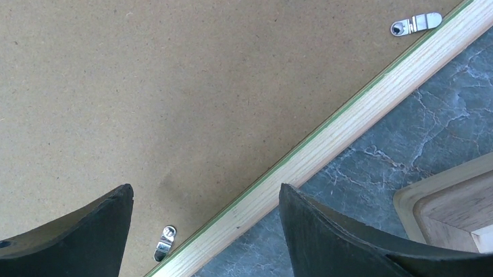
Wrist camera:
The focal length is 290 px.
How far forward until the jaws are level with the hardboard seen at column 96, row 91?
The axial distance from the jaws to the hardboard seen at column 96, row 91 is 6.1 cm.
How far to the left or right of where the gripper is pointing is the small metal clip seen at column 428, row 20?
Compared with the fingertips, the small metal clip seen at column 428, row 20 sits off to the side by 11.0 cm right.
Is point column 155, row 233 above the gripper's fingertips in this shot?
No.
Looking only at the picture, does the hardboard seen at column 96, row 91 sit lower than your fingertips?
No.
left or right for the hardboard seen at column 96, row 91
The lateral correction needed for the hardboard seen at column 96, row 91 is to the left.
